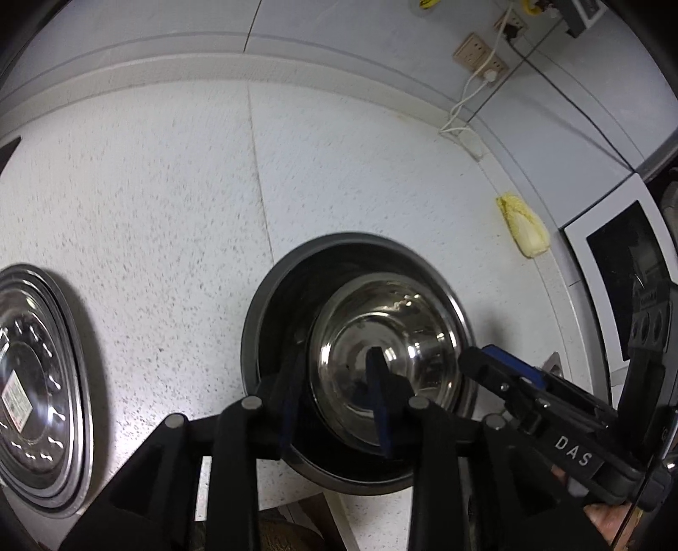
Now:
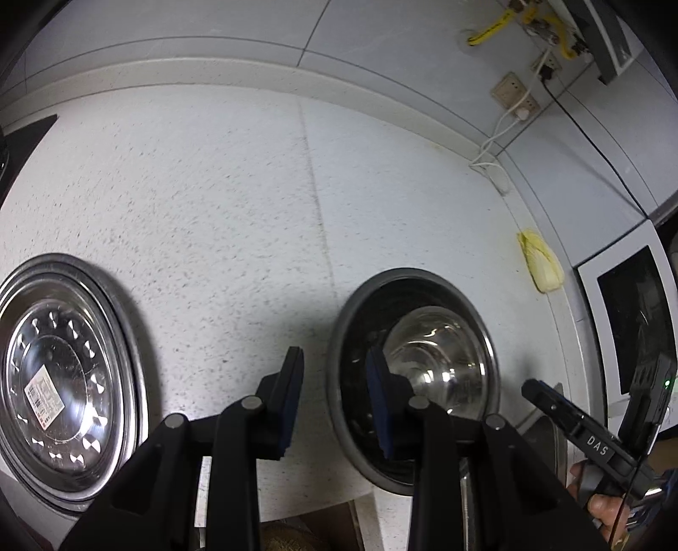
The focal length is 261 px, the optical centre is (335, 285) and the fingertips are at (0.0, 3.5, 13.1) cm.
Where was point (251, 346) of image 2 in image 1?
[186, 332]
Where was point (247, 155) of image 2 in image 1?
[188, 144]
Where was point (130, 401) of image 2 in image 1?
[76, 396]
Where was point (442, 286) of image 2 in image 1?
[396, 251]
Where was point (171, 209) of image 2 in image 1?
[114, 206]
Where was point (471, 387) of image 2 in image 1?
[445, 363]
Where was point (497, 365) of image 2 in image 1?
[472, 336]
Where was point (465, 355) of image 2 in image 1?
[432, 327]
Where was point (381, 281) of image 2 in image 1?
[317, 247]
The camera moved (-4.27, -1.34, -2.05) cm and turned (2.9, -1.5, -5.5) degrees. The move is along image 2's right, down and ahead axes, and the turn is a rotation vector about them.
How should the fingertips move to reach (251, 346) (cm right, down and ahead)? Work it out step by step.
In image 1: (186, 332)
Lens distortion: too large to triangulate
Depth ≈ 18.4 cm
Right of the camera ≈ -6.3 cm
Down from the camera ≈ 4.5 cm
Offset = (right, down, depth) − fingertips = (-6.3, 4.5, 18.4) − (0.0, 3.5, 13.1) = (-6.3, 1.0, 5.3) cm
Would the fingertips close on that exact spot? no
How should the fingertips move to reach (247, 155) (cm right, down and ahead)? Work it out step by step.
In image 1: (188, 144)
Lens distortion: too large to triangulate
Depth ≈ 26.1 cm
Right of the camera ≈ -10.2 cm
Down from the camera ≈ -14.9 cm
Offset = (right, down, depth) − fingertips = (-10.2, -14.9, 26.1) − (0.0, 3.5, 13.1) = (-10.2, -18.4, 13.0) cm
Would the fingertips close on that exact spot? no
